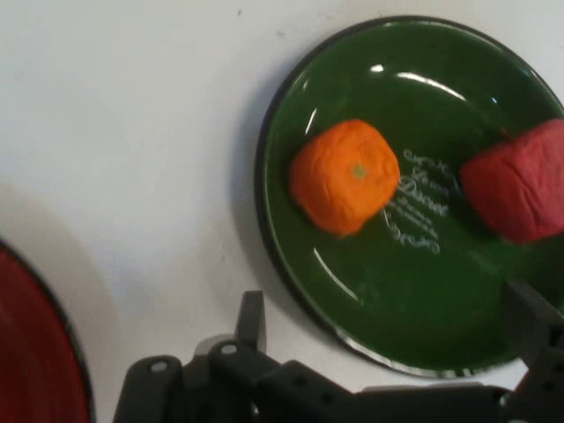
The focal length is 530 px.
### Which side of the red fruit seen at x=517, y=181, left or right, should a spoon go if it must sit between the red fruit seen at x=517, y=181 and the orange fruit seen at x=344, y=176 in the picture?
left

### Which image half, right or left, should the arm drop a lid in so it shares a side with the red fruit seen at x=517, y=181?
right

